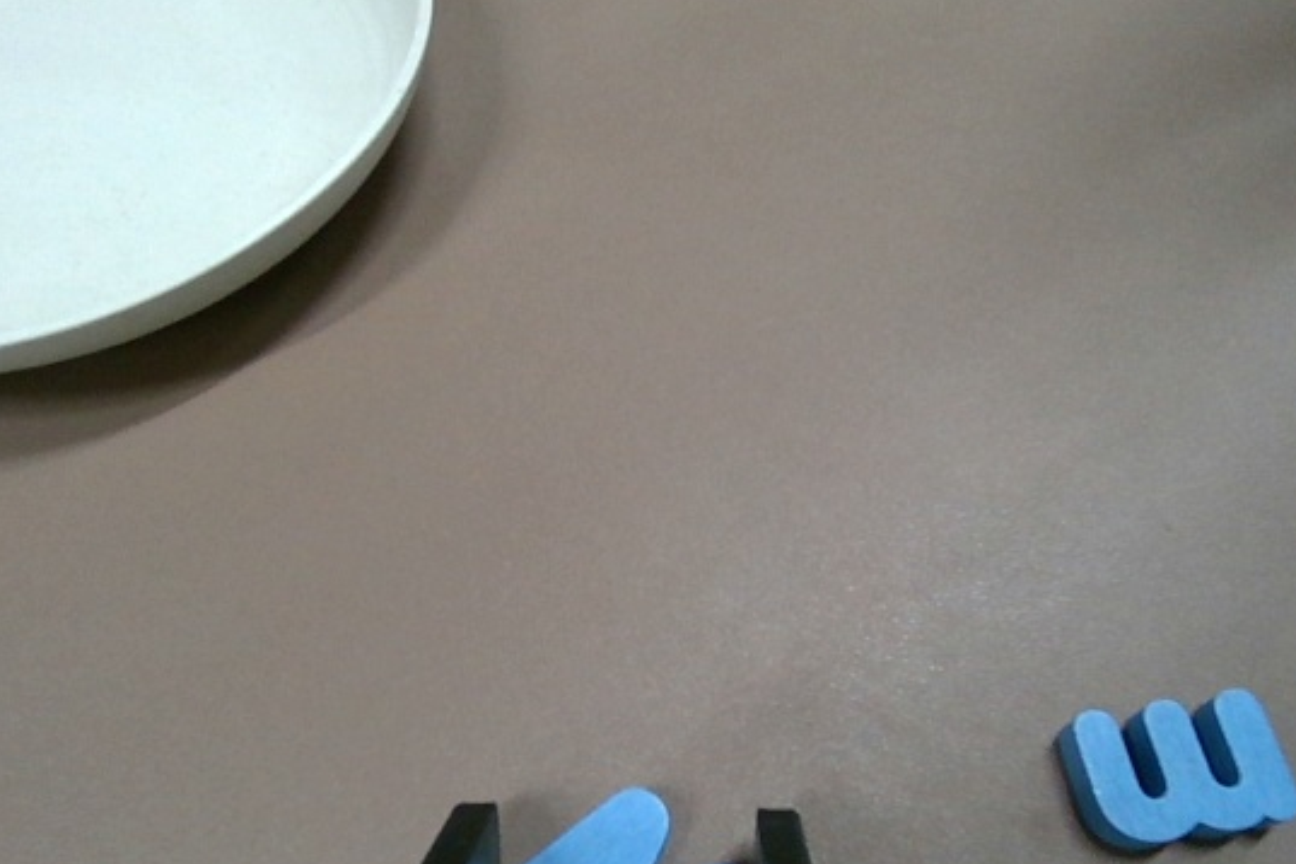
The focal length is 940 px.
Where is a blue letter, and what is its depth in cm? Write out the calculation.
Position in the image: (1210, 775)
Opposite edges: (1071, 787), (1281, 754)
Size in the image = sqrt((1281 - 1071)**2 + (787 - 754)**2) = 213 px
Physical size ~ 3.8 cm
Depth = focal length * physical size / size in the image = 940 * 3.8 / 213 = 16.8 cm
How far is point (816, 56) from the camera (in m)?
0.256
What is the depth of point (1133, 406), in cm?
20.7
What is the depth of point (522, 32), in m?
0.256
